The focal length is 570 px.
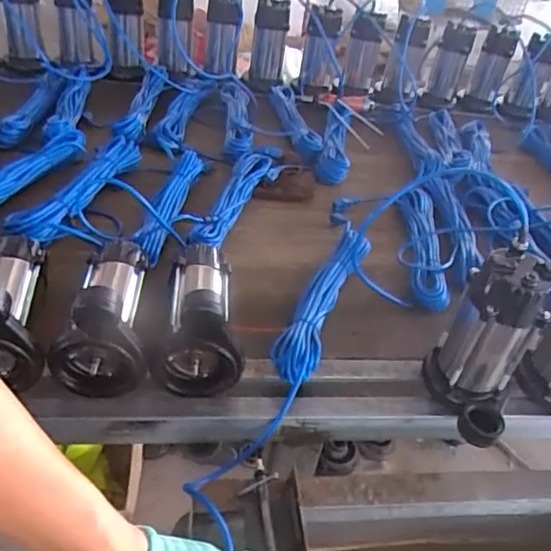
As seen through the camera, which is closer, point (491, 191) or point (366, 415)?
point (366, 415)

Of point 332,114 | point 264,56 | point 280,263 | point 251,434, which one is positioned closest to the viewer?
point 251,434

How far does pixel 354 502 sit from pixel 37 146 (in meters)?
0.92

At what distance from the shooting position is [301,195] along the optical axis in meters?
1.19

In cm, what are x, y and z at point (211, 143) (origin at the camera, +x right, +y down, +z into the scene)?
(-15.3, -31.5, 135.3)

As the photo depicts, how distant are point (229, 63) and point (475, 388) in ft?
3.84

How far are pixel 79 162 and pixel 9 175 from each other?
0.14 m

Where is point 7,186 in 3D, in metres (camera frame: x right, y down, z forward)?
(-0.492, -0.164, 1.042)

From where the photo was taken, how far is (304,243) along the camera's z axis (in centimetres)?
111.3

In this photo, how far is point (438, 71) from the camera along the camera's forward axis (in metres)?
1.61

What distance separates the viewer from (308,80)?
4.992 feet

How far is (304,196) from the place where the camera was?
3.886 ft

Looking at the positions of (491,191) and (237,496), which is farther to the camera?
(491,191)

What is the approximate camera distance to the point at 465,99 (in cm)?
167.0

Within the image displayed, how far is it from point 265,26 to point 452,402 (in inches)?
42.98

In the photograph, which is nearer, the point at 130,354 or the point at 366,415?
the point at 130,354

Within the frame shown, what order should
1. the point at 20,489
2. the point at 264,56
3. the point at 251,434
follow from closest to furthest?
the point at 20,489
the point at 251,434
the point at 264,56

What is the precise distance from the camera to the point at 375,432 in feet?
2.71

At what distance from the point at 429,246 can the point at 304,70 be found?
78.1cm

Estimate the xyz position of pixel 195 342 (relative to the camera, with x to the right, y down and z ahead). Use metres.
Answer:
(-0.103, 0.086, 0.728)

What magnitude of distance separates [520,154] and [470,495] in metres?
1.05

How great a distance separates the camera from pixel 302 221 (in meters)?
1.16

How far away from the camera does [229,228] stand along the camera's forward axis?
3.470 ft
